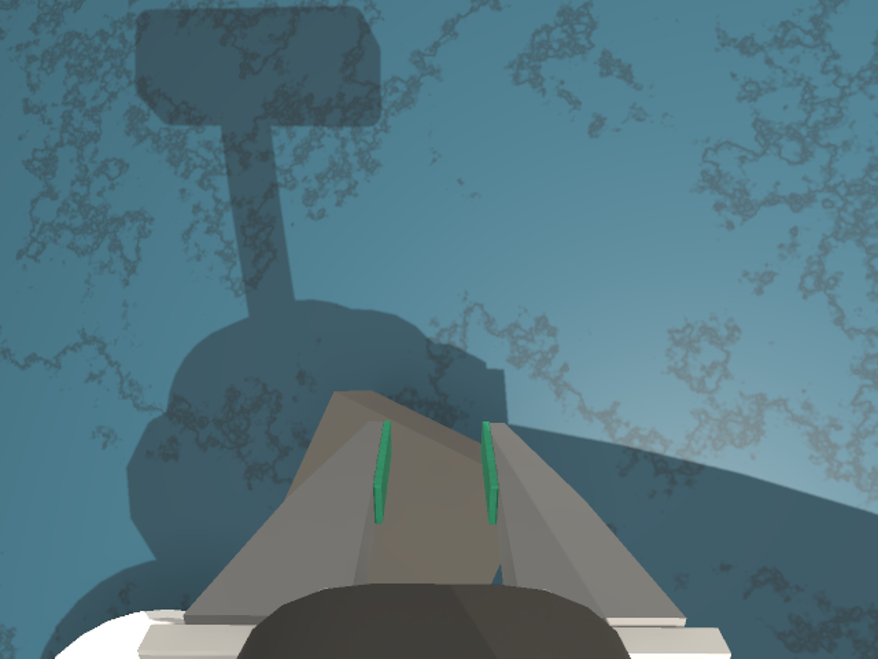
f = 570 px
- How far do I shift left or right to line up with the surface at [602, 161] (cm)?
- 7 centimeters to the right or so.
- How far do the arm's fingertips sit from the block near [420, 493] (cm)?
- Around 3 centimeters, I'd say.
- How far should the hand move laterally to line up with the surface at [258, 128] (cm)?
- 8 centimeters to the left, approximately.
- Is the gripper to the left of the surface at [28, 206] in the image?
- No.
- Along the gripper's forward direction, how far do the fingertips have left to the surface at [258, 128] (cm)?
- Roughly 14 centimeters ahead of the tips.
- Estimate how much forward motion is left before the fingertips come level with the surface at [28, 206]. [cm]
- I'd say 14 centimeters.
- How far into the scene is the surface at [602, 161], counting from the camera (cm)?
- Approximately 24 centimeters.
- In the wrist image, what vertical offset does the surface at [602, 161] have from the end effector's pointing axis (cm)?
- Jog 7 centimeters up.
